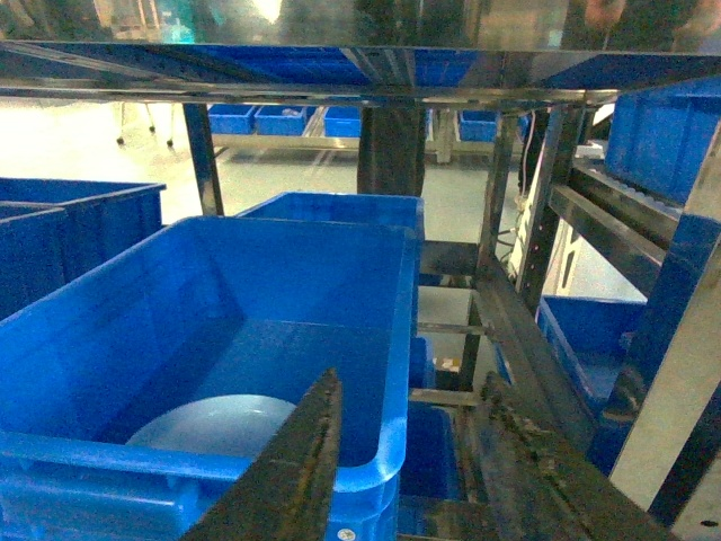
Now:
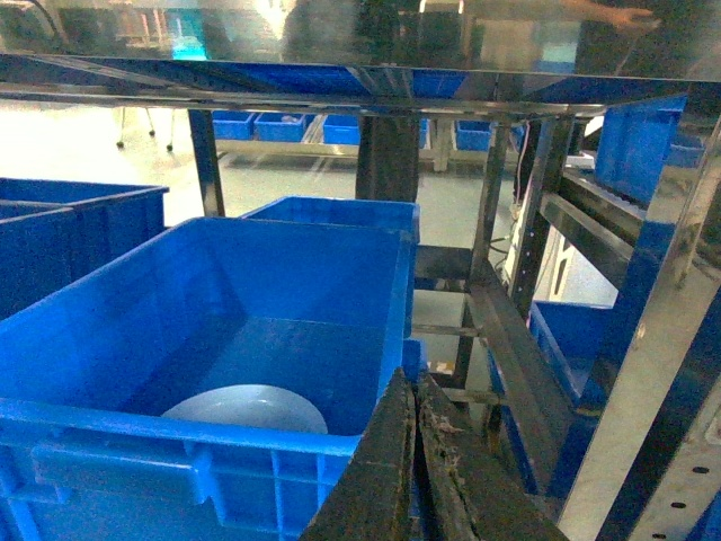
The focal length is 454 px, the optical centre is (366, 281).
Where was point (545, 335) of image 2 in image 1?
[554, 331]
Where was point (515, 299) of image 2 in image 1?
[523, 294]
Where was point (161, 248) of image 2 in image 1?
[153, 250]
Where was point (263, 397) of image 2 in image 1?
[259, 407]
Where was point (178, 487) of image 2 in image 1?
[160, 525]
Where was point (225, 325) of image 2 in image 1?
[223, 328]
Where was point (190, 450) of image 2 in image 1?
[174, 484]
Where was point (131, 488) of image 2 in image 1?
[109, 526]
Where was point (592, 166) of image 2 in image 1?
[600, 155]
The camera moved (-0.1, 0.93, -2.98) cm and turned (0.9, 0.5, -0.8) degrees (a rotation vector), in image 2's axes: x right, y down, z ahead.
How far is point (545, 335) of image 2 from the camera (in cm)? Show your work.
Match in image 1: (554, 331)
Lens distortion: small
Corrected for the turn = (554, 331) rotated by (-0.9, -0.5, 0.8) degrees = (549, 341)
Shift in y = 341 − 335 = 6 px, too small to triangulate
Estimated depth ≈ 106.2 cm
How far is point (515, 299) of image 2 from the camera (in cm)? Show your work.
Match in image 1: (523, 294)
Lens distortion: small
Corrected for the turn = (523, 294) rotated by (-0.9, -0.5, 0.8) degrees = (518, 303)
Shift in y = 303 − 299 = 4 px, too small to triangulate
Estimated depth ≈ 101.0 cm
